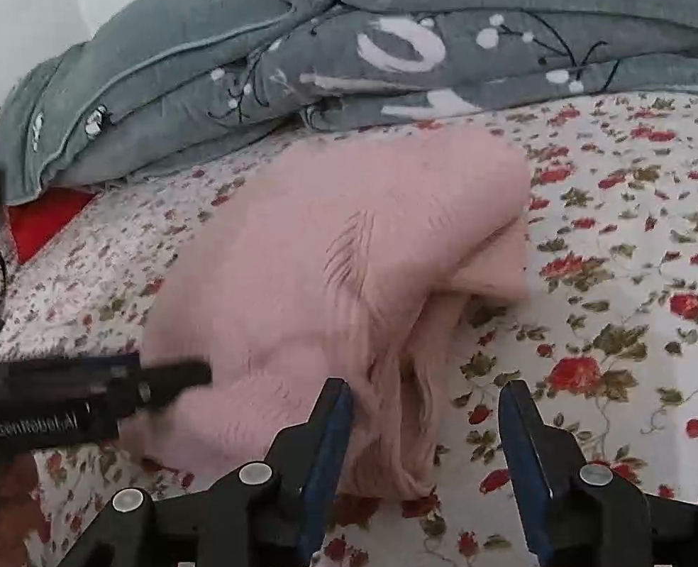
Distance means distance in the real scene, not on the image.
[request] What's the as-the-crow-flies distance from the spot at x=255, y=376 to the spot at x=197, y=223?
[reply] ~32.4 cm
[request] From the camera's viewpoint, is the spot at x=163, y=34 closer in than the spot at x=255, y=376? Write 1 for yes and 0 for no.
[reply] 0
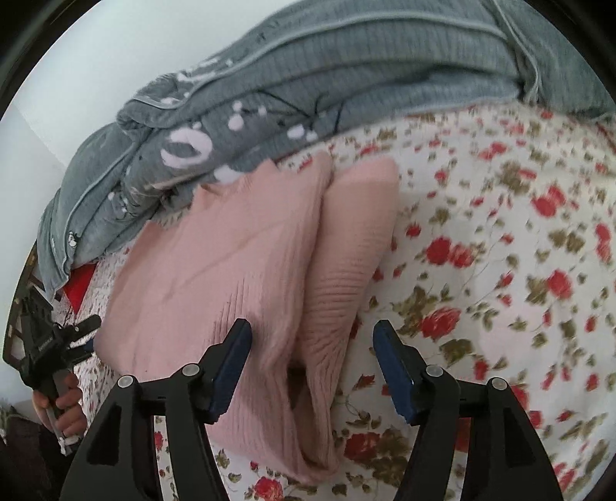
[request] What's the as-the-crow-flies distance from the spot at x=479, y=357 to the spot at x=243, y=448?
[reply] ~12.7 cm
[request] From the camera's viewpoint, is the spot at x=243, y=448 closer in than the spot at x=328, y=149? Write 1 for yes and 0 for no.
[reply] 1
